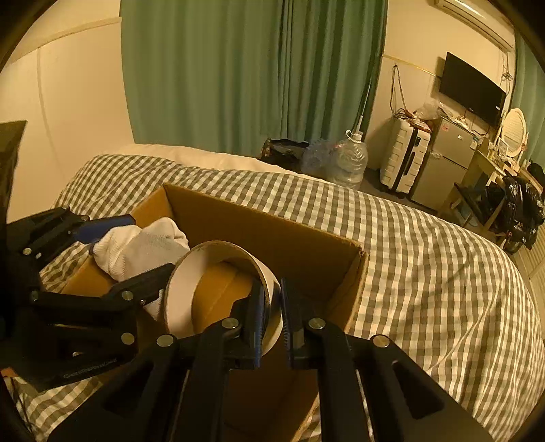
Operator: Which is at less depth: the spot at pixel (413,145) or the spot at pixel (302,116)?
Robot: the spot at pixel (413,145)
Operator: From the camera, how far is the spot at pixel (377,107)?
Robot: about 1.5 m
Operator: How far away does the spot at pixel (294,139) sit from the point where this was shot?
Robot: about 2.1 m
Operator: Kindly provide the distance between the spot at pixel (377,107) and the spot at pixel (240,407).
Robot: about 2.2 m
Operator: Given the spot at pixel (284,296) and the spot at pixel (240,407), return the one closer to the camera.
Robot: the spot at pixel (284,296)
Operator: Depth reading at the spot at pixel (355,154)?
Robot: about 1.3 m
